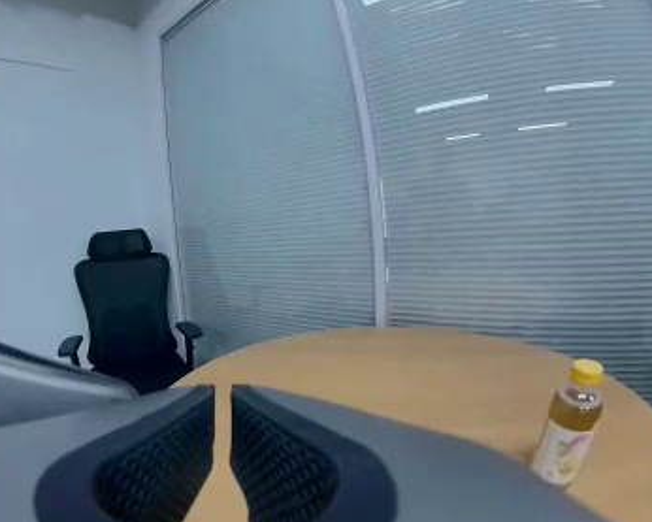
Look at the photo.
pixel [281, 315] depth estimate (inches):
46.9
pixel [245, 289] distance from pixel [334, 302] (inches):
16.4
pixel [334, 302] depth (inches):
42.8
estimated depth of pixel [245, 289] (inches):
49.1
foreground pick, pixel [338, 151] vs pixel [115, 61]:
pixel [338, 151]
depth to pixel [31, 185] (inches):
33.3
